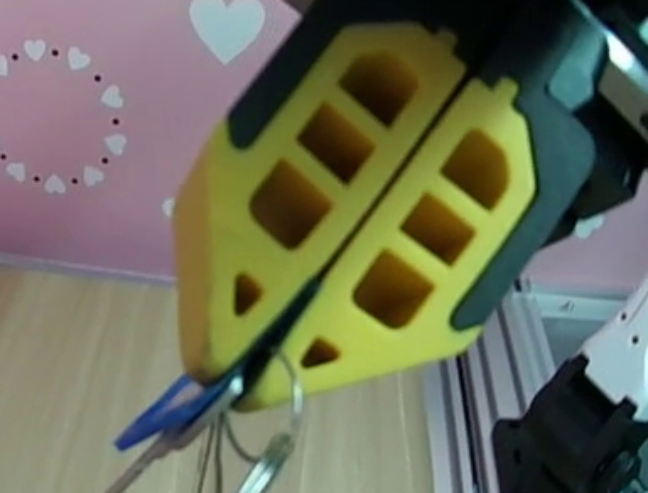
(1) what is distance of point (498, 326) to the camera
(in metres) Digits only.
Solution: 0.707
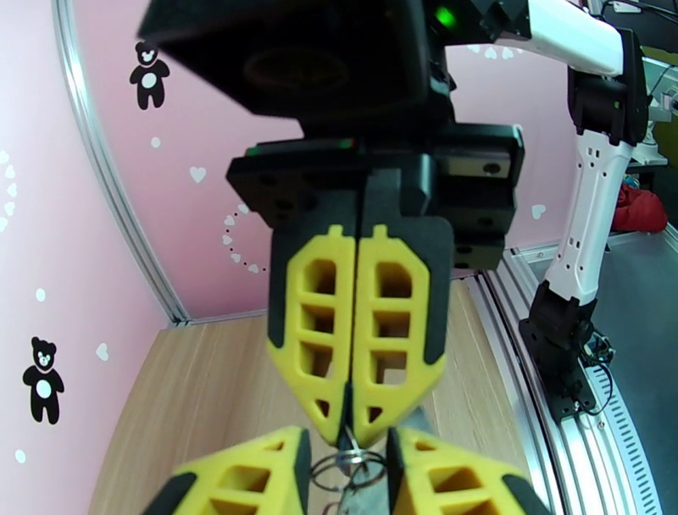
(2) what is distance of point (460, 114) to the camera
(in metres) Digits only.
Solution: 0.568
